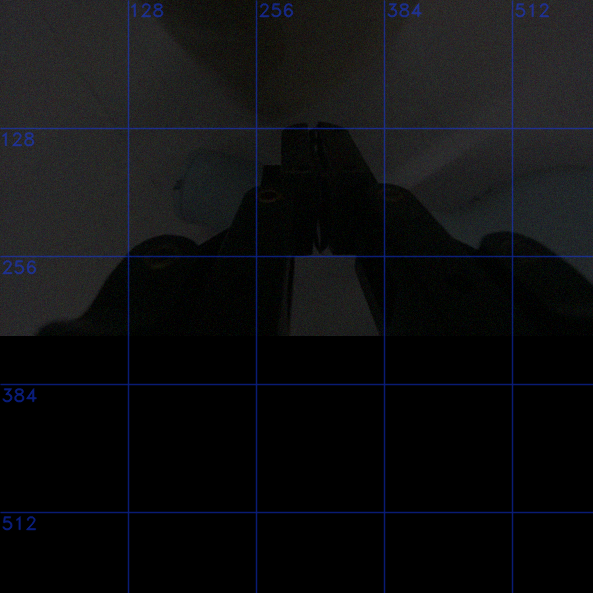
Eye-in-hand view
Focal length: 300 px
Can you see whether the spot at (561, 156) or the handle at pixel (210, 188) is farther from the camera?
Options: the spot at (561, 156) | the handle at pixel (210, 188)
the spot at (561, 156)
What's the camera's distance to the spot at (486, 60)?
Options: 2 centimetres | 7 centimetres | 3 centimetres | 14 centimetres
14 centimetres
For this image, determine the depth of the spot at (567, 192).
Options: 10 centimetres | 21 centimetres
10 centimetres
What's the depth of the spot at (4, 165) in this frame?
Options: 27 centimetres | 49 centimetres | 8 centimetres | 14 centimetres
14 centimetres
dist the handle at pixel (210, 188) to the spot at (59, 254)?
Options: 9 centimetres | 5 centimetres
9 centimetres
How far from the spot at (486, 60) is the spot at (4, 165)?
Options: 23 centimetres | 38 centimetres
23 centimetres
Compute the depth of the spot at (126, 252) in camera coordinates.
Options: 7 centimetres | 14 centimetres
14 centimetres
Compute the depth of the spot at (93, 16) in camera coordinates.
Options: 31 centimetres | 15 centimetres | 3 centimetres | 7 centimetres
15 centimetres
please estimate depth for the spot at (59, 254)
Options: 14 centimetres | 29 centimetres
14 centimetres
